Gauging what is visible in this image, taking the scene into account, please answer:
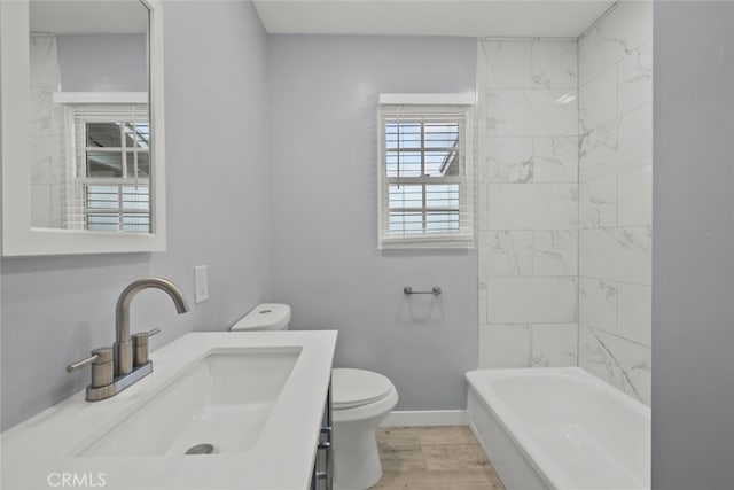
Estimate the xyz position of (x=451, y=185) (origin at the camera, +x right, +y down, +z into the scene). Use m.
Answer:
(0.55, -0.39, 2.32)

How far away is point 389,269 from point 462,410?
3.41 ft

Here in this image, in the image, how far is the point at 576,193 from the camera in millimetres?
2342

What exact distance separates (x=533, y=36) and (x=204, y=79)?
2075 millimetres

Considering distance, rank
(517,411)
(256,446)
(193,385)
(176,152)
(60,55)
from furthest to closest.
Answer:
(517,411) > (176,152) > (193,385) > (60,55) > (256,446)

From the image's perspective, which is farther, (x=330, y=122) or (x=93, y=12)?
(x=330, y=122)

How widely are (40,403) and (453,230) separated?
2066 millimetres

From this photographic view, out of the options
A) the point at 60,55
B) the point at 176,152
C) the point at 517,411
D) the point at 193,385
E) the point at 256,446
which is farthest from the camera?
the point at 517,411

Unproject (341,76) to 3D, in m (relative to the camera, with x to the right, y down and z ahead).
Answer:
(-0.17, -1.08, 2.29)

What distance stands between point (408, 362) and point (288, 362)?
4.62ft

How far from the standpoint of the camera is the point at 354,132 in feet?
7.54

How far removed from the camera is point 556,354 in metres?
2.37

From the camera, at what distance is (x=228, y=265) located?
163cm

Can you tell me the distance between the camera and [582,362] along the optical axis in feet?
7.64

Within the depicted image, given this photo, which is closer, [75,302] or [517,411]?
[75,302]

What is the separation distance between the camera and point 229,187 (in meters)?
1.64

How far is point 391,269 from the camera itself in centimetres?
232

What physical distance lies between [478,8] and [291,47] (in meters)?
1.15

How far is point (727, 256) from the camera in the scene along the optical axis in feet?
1.35

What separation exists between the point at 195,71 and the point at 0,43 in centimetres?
81

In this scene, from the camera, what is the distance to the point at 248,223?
1.90m

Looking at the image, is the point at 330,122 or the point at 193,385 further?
the point at 330,122

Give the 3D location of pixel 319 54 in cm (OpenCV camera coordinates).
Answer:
(-31, -122, 229)
